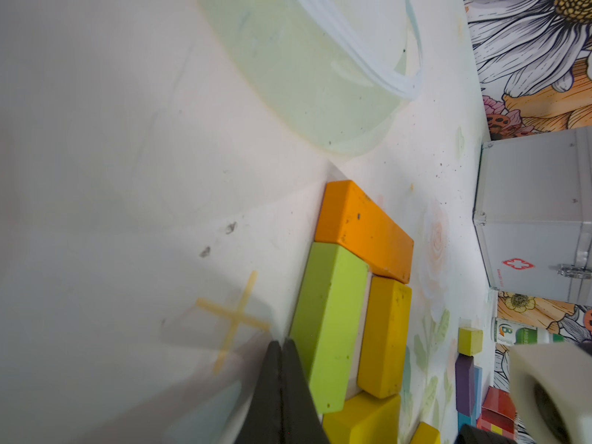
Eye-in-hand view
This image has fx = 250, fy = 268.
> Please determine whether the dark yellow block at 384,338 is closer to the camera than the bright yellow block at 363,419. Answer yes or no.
No.
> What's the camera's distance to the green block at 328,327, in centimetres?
Approx. 10.1 cm.
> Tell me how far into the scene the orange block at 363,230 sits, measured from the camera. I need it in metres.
Approx. 0.120 m.
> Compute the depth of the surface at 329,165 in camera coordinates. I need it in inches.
Approx. 4.8 in.
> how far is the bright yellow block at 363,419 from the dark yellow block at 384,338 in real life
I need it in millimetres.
Approx. 38 mm.
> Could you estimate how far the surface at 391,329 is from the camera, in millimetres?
Approx. 146 mm.
